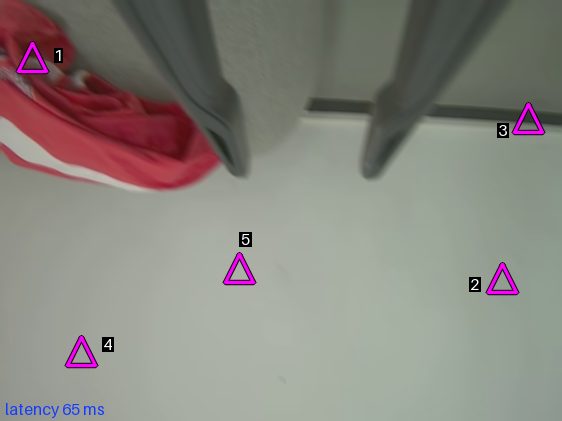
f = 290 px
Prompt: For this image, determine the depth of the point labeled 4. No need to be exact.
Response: 20 inches from the camera.

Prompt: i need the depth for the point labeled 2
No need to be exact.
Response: About 19 inches from the camera.

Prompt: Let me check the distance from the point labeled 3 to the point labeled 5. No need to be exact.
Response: Roughly 29 inches.

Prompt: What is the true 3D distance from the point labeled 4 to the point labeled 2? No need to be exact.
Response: Roughly 29 inches in a straight line.

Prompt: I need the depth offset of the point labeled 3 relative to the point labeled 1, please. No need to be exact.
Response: The gap is 16 inches.

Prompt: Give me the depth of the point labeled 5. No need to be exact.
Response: 21 inches, roughly.

